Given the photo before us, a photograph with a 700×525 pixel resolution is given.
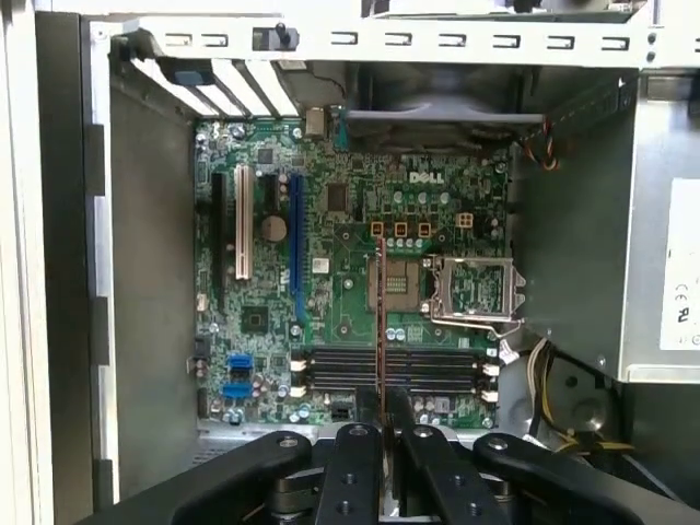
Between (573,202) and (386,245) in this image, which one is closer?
(573,202)

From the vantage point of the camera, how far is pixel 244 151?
13.27 inches

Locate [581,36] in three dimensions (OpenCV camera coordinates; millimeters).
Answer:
(93, -93, 173)

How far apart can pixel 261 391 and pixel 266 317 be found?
60 millimetres

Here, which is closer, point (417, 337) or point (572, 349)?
point (572, 349)

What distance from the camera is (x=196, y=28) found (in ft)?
0.578

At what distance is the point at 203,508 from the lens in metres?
0.085

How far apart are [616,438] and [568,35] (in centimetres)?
32.2

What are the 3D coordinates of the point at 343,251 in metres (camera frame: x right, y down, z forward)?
(-0.005, -0.013, 0.341)

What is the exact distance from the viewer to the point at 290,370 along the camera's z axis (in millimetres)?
349

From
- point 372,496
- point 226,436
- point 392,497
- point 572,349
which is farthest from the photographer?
point 226,436

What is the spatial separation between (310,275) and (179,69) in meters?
0.178

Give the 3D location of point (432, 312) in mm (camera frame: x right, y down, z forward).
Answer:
(64, 35, 338)

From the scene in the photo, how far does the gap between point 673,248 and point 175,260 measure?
30.1 cm

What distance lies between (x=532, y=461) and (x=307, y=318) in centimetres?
26.0

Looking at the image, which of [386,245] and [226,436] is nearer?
[386,245]

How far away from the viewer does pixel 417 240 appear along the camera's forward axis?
0.337 metres

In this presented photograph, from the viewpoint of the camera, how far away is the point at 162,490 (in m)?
0.085

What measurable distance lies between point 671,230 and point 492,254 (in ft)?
0.483

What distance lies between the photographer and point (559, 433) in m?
0.337

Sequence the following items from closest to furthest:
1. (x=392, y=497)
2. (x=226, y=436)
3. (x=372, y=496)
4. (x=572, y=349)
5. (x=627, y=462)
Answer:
(x=372, y=496), (x=392, y=497), (x=572, y=349), (x=627, y=462), (x=226, y=436)

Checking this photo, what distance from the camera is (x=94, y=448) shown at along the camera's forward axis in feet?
0.652

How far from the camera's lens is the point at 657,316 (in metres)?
0.199
